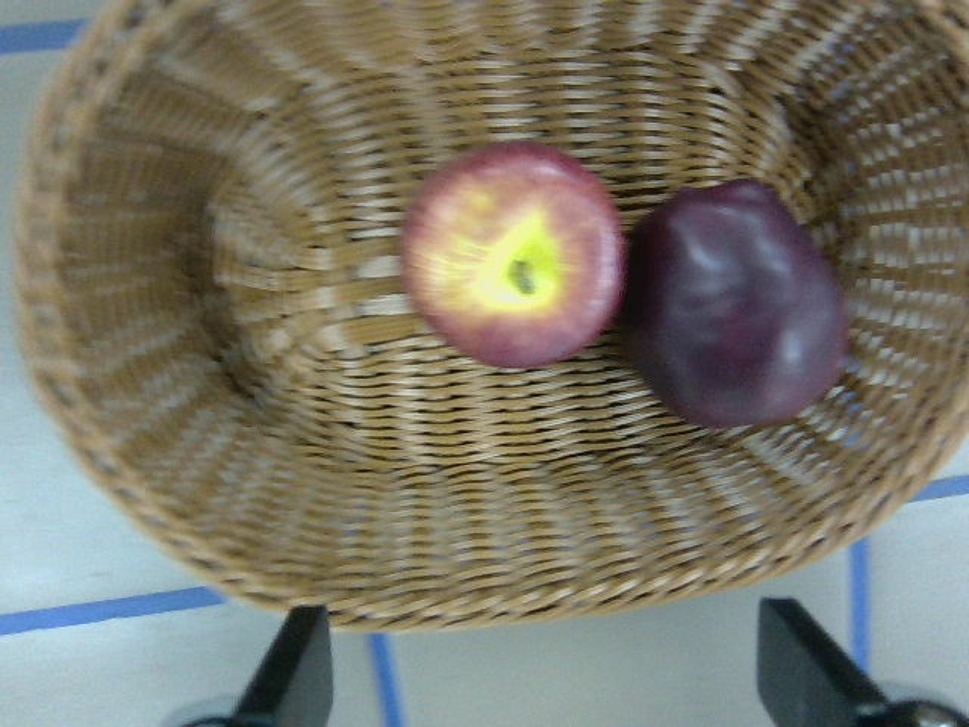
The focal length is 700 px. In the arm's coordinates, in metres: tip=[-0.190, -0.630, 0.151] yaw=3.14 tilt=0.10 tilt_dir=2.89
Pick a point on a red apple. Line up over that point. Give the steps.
Red apple: at (512, 246)
Spot straight below the gripper: (482, 454)
Offset right in the picture ≈ 0.005 m
Offset up in the picture ≈ 0.085 m
Picture right, in the arm's axes = (cos(yaw), sin(yaw)) = (cos(3.14), sin(3.14)) = (-1.000, 0.002)
Picture up, in the arm's axes = (-sin(yaw), cos(yaw)) = (-0.002, -1.000)
Move = offset right × picture right + offset up × picture up = 0.005 × (-1.000, 0.002) + 0.085 × (-0.002, -1.000) = (-0.005, -0.085) m
New position = tip + move = (-0.190, -0.630) + (-0.005, -0.085) = (-0.195, -0.715) m
Distance to move = √((-0.005)² + (-0.085)²) = 0.085 m
Lined up to begin with (within 0.02 m)? 0.085 ≥ 0.02, so no
